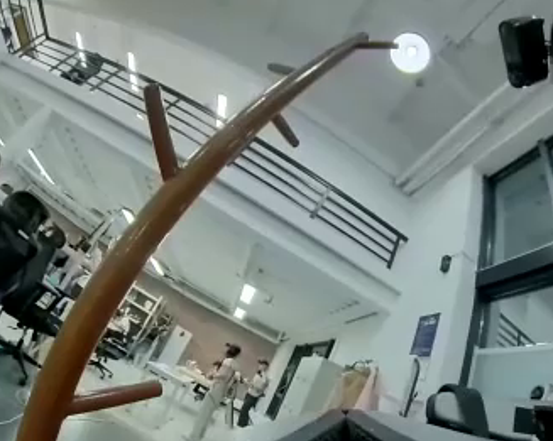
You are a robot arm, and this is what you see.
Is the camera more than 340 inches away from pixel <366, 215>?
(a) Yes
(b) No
(b) No
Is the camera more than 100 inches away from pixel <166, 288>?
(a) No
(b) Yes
(b) Yes
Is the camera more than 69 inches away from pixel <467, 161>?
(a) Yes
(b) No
(a) Yes
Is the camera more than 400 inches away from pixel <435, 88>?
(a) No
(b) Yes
(a) No
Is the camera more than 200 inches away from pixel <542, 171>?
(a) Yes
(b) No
(b) No
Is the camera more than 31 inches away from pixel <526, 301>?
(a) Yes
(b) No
(a) Yes
